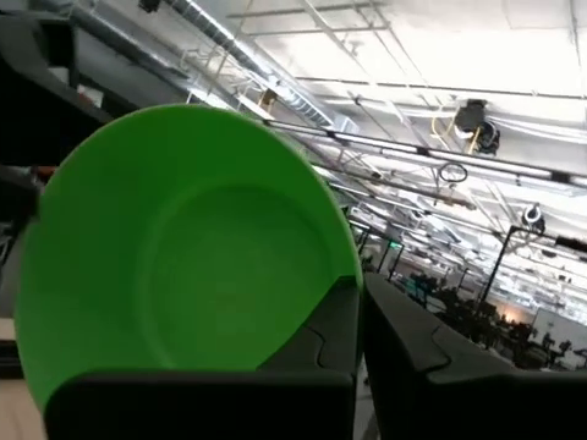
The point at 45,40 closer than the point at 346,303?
Nope
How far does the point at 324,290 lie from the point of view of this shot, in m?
0.140
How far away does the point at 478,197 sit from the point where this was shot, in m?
4.709
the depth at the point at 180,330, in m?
0.156
